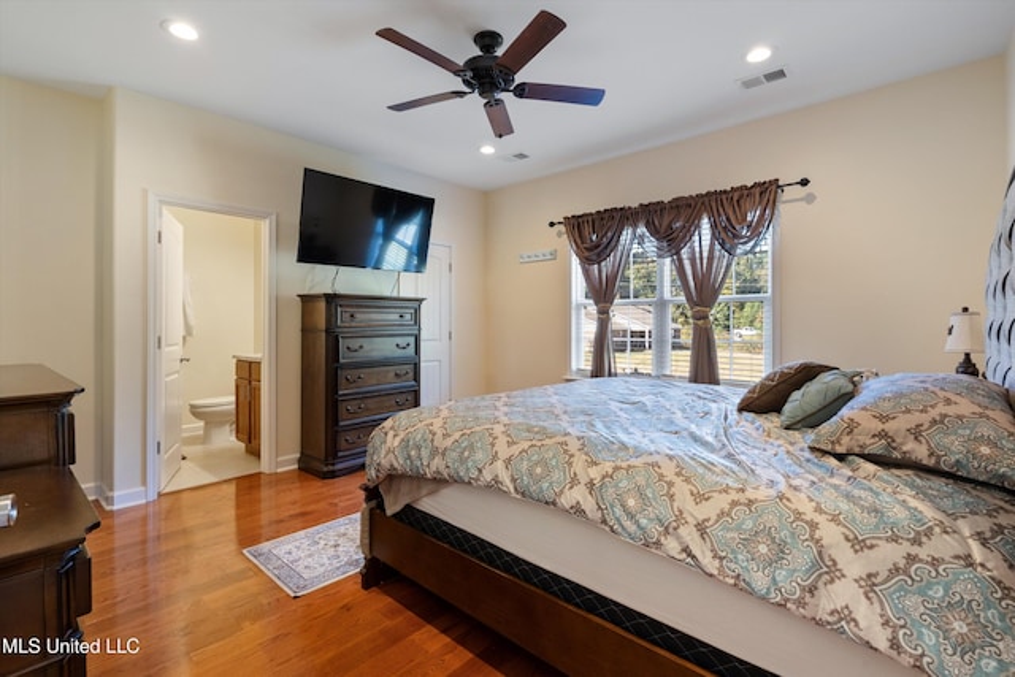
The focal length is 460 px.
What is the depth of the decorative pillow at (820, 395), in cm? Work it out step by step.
Endpoints: (781, 427), (860, 373)
Physical size ≈ 37.9 cm
Size in the image = √((860 - 781)² + (427 - 373)²) = 96 px
Depth = focal length × physical size / size in the image = 460 × 37.9 / 96 = 181.6 cm
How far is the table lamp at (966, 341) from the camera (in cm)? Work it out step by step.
Endpoints: (967, 306), (961, 374)
Physical size ≈ 35.4 cm
Size in the image = √((967 - 961)² + (374 - 306)²) = 68 px
Depth = focal length × physical size / size in the image = 460 × 35.4 / 68 = 239.5 cm
